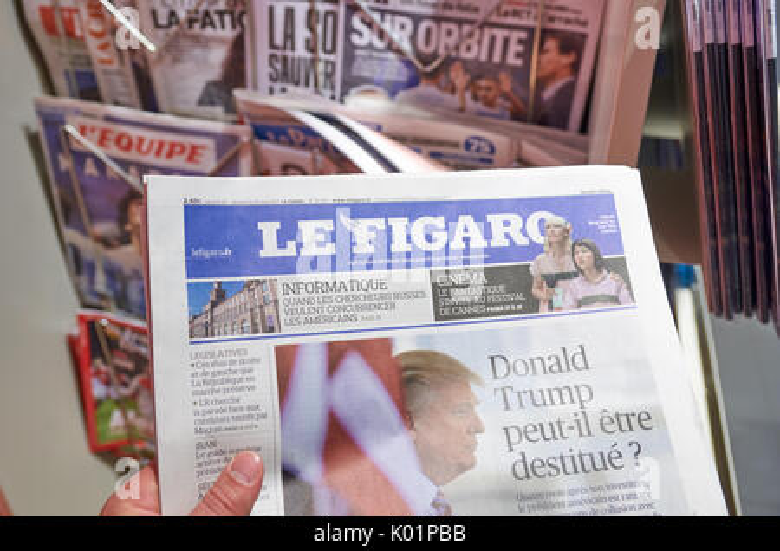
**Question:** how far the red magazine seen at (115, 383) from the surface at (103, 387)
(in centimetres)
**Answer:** 1.8 centimetres.

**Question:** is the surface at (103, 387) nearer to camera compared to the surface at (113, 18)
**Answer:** No.

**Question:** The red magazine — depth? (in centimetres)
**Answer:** 124.5 centimetres.

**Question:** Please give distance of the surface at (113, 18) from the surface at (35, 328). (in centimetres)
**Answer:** 40.4 centimetres.

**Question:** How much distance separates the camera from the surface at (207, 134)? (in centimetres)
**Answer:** 107.2 centimetres.

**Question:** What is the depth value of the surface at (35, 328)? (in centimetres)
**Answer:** 117.9 centimetres.

